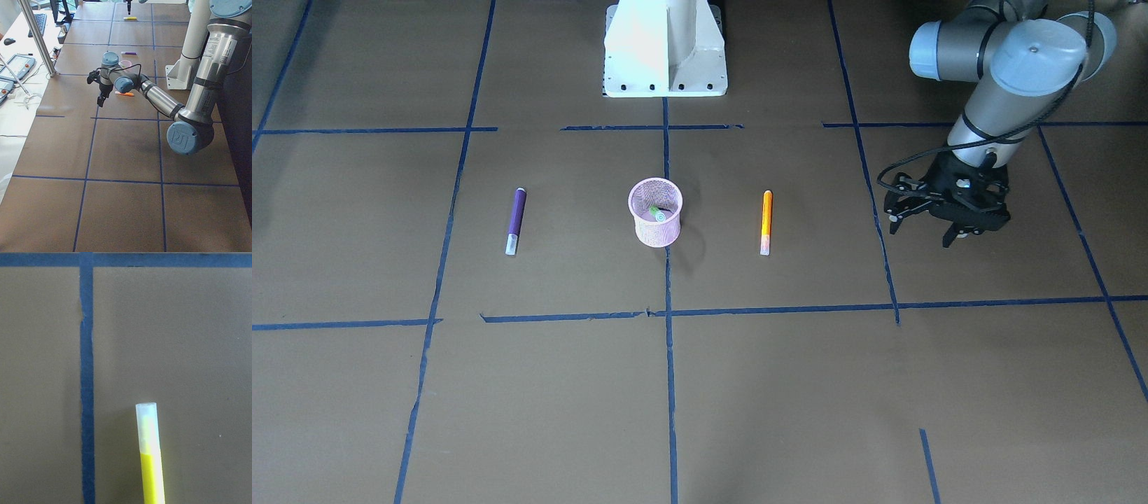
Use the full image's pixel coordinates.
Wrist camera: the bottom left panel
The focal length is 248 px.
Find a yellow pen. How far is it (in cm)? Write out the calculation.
Pixel: (152, 464)
Endpoints: (140, 456), (160, 454)
Span in pixels = sqrt((160 - 140)**2 + (456 - 454)**2) = 20 px
True span ~ 1.5 cm
Distance from the camera = focal length * true span / span in pixels = 248 * 1.5 / 20 = 18.6 cm
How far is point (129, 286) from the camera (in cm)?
18.8
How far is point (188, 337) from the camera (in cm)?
19.1
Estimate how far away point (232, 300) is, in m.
0.190
